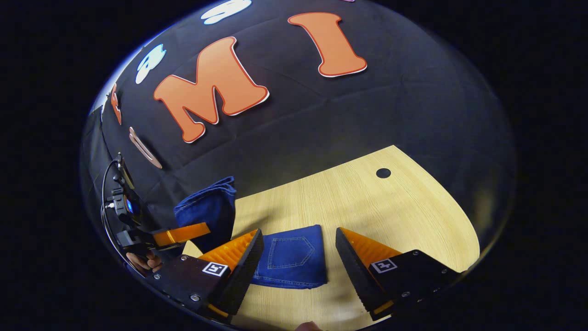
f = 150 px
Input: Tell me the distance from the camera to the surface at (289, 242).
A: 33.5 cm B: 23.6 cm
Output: A
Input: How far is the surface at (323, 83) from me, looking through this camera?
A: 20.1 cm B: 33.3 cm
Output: B
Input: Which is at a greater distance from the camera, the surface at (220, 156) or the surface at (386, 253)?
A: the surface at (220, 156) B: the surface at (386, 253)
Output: A
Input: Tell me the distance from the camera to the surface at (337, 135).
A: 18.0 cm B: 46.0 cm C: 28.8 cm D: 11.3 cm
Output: B
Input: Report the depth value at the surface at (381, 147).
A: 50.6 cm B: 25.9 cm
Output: A
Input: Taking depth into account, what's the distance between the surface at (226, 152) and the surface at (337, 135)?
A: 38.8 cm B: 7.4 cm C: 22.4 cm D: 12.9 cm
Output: A
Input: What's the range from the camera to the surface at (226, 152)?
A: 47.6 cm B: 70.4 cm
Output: A
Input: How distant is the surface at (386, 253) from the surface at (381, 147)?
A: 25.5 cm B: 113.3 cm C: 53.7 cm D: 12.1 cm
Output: C
